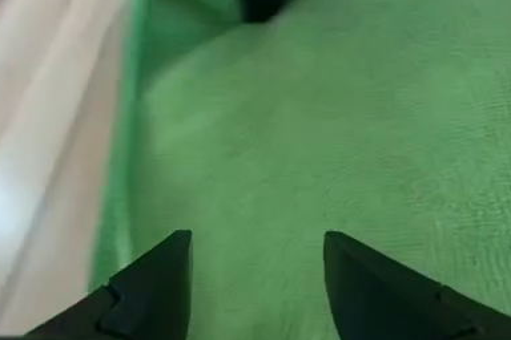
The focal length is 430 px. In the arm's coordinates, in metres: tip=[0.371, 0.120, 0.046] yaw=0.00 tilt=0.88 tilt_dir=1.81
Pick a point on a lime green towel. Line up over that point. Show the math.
Lime green towel: pixel (355, 117)
Spot straight below the gripper: (280, 282)
Error right in the picture: about 0.032 m
Error up in the picture: about 0.057 m
Picture right, in the arm's axes = (cos(yaw), sin(yaw)) = (cos(0.00), sin(0.00)) = (1.000, 0.000)
Picture up, in the arm's axes = (-sin(yaw), cos(yaw)) = (0.000, 1.000)
Move = error right * picture right + error up * picture up = 0.032 * (1.000, 0.000) + 0.057 * (0.000, 1.000) = (0.032, 0.057) m
Target = tip + move = (0.371, 0.120) + (0.032, 0.057) = (0.403, 0.177) m
Distance to move = sqrt(0.032^2 + 0.057^2) = 0.065 m
Lined up to begin with (within 0.02 m)? 0.065 >= 0.02, so no
